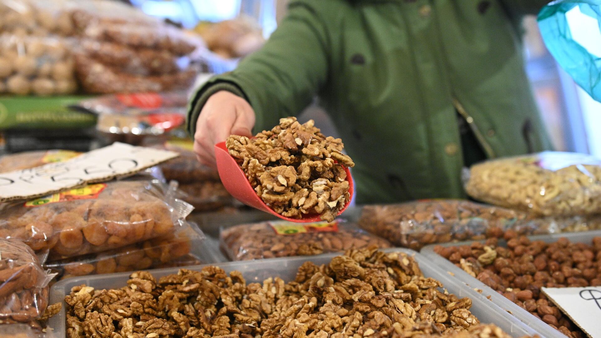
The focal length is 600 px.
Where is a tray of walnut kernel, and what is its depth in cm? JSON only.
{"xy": [282, 299], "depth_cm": 67.6}
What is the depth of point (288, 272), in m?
0.734
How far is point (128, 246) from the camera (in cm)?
72.4
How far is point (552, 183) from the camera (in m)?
0.885
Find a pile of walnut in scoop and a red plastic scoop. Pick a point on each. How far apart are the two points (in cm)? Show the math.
Pile of walnut in scoop: at (295, 169), depth ≈ 64.3 cm
Red plastic scoop: at (248, 191), depth ≈ 62.2 cm
Offset in the image plane ≈ 5.5 cm
Depth offset = 64.3 - 62.2 = 2.1 cm
Straight-line distance = sqrt(offset in the image plane^2 + depth offset^2) = sqrt(5.5^2 + 2.1^2) = 5.9 cm
